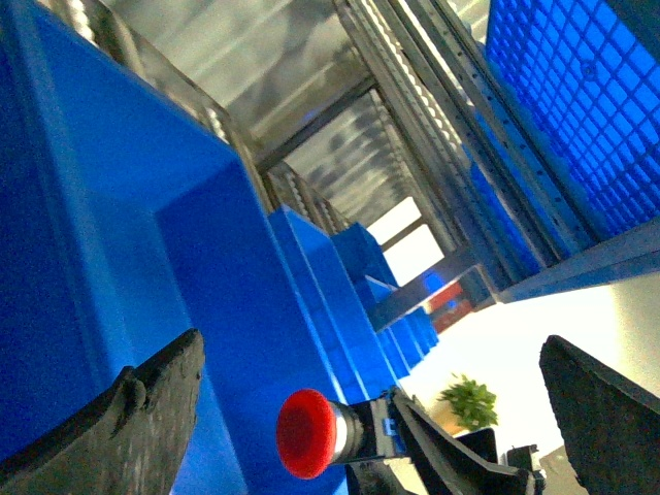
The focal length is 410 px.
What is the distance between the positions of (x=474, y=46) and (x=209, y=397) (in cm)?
54.4

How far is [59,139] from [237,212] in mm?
327

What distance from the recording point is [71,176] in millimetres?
246

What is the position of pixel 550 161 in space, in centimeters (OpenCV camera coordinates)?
(23.9, -9.9, 44.2)

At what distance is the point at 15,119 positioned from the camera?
0.829 feet

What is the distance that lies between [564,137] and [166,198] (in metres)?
0.508

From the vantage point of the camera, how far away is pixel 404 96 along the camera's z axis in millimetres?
996

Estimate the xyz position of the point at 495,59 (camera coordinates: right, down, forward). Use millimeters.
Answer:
(197, -229, 485)

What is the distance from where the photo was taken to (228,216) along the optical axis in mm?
577

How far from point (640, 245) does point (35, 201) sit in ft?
1.137

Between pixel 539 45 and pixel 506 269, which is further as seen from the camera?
pixel 506 269

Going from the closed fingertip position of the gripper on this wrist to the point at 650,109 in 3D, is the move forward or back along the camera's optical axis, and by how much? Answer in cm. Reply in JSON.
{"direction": "forward", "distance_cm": 17.1}

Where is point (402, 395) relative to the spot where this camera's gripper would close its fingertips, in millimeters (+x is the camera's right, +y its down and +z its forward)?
(35, 64, 144)

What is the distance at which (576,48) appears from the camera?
1.047 ft

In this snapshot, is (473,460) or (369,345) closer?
(473,460)

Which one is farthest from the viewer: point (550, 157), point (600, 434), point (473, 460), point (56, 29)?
point (550, 157)

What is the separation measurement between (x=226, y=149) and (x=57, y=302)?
0.380 metres

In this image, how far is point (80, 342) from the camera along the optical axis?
216 mm

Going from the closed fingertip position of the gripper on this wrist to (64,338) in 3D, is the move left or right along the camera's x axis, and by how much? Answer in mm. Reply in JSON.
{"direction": "left", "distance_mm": 152}

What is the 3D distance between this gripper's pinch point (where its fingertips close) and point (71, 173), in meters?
0.231

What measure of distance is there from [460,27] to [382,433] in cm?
48.9

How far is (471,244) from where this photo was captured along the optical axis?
0.953 m

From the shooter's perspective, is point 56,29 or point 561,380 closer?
point 561,380

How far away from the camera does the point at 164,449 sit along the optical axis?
8.3 centimetres

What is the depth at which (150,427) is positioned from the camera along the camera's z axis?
76 millimetres

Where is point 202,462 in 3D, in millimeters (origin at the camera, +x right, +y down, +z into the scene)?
(-140, 232, 452)

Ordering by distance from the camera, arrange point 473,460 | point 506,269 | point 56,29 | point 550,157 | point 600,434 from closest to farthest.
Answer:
point 600,434 < point 473,460 < point 56,29 < point 550,157 < point 506,269
